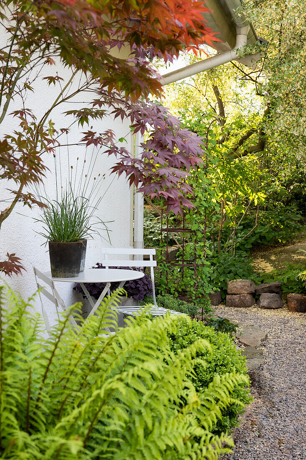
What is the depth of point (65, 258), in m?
2.398
